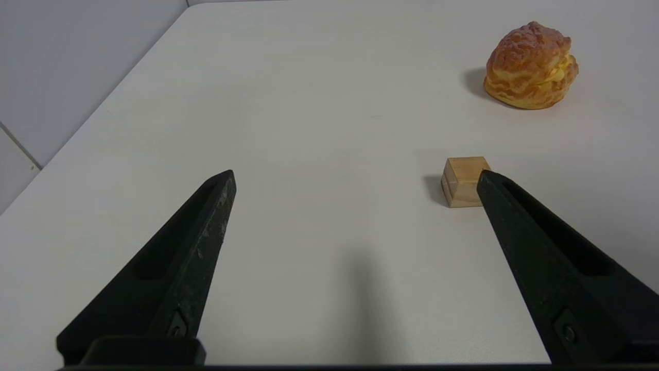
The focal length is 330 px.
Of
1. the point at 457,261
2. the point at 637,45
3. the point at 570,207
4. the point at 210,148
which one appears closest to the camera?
the point at 457,261

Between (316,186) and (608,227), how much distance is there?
199 mm

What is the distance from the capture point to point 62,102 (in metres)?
0.314

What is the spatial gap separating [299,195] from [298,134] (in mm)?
74

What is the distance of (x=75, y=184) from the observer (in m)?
0.268

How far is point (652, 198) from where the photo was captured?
0.761 ft

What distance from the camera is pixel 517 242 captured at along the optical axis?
0.098 m

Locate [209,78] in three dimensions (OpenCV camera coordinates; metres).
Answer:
(-0.138, -0.126, 0.383)

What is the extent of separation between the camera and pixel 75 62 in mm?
330

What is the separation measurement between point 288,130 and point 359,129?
0.065 meters

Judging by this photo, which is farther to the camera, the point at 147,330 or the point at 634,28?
the point at 634,28

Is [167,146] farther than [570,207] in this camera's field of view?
Yes

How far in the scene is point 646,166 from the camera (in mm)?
254

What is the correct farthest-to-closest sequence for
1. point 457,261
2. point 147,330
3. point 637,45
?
point 637,45 > point 457,261 > point 147,330

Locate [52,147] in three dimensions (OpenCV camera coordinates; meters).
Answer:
(-0.253, -0.037, 0.300)

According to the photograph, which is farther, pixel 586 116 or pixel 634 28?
pixel 634 28

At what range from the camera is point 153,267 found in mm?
78

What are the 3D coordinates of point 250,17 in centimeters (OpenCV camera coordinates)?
(-12.6, -27.3, 52.9)

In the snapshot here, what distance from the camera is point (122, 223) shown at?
0.782ft

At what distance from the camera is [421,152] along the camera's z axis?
27.6cm

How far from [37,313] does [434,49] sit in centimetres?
44.6

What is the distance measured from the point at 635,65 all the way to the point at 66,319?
1.818 ft

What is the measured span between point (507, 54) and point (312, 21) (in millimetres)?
306
